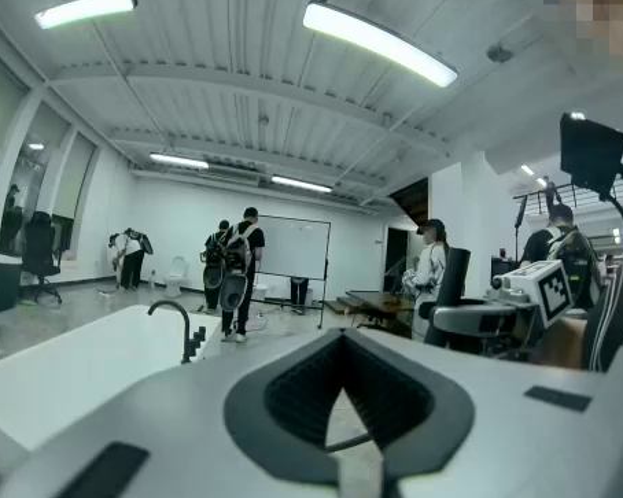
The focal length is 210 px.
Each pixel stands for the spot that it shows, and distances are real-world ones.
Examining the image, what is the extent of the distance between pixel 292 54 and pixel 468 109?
186.3cm

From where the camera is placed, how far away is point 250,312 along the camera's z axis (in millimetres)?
3635

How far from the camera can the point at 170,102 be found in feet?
6.96

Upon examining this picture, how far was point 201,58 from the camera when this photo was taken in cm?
143.2

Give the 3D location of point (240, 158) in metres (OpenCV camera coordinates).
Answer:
(-1.229, -1.505, 3.269)

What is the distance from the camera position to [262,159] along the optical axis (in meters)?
3.34

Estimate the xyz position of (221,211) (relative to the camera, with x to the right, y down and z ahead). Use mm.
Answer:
(-2038, -804, 4515)

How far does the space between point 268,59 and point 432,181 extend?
2759 mm

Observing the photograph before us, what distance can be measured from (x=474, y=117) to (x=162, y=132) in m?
4.42

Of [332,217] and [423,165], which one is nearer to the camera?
[423,165]

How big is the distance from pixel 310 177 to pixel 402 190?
6.445ft

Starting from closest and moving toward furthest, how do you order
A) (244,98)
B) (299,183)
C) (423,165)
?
1. (244,98)
2. (423,165)
3. (299,183)

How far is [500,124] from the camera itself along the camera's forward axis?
151.0cm

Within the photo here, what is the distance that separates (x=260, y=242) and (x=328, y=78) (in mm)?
1968

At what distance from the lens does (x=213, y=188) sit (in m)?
4.49

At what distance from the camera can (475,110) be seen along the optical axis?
1.48 metres

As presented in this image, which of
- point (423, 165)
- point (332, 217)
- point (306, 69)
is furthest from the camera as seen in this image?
point (332, 217)

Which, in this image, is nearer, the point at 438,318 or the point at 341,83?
the point at 438,318

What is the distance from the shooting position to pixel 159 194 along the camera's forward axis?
421.0 centimetres

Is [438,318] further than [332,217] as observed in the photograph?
No

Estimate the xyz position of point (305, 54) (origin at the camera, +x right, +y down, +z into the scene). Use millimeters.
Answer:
(-113, -1680, 1359)

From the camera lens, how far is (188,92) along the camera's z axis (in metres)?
1.95

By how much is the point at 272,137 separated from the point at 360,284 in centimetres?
388.3
